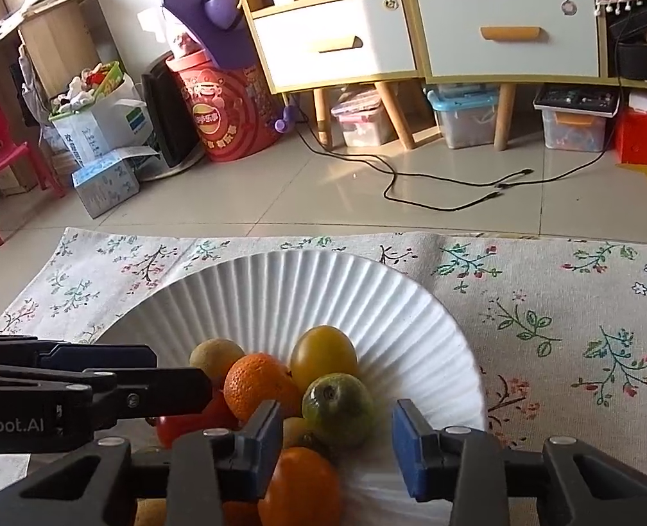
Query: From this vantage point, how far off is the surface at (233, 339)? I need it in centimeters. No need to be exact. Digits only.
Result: 25
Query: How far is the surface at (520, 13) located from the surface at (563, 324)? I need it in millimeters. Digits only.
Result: 821
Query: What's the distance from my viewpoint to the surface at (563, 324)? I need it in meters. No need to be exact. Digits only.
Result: 0.22
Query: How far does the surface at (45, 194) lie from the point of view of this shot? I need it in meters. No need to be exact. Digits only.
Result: 1.78
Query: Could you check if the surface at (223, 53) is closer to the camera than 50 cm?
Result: No
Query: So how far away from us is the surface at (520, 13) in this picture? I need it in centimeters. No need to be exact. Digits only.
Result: 79
